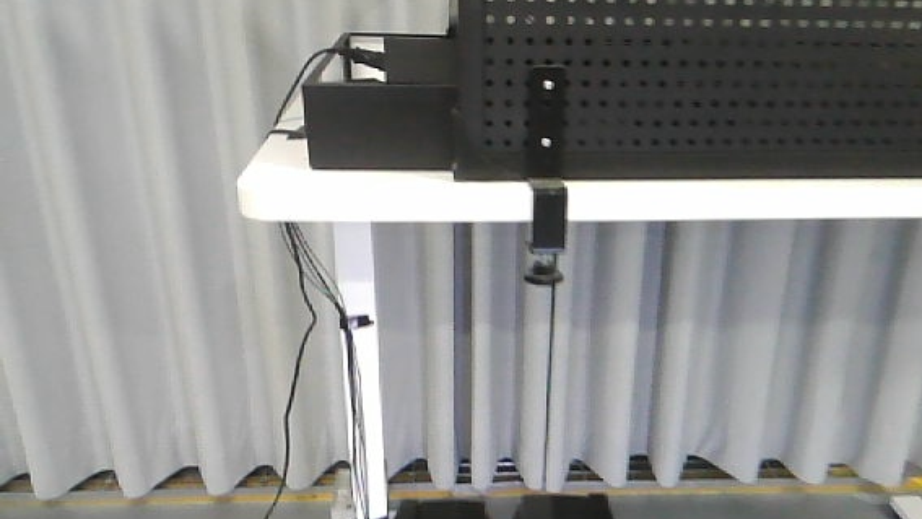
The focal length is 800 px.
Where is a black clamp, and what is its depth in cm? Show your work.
Pixel: (547, 82)
Opposite edges: (546, 285), (547, 65)
Size in pixels = √((547 - 546)² + (285 - 65)²) = 220 px
Physical size ≈ 18.4 cm
Distance = focal length × physical size / size in pixels = 800 × 18.4 / 220 = 66.9 cm
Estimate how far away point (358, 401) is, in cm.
103.1
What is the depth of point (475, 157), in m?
0.68
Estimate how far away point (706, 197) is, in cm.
68.8
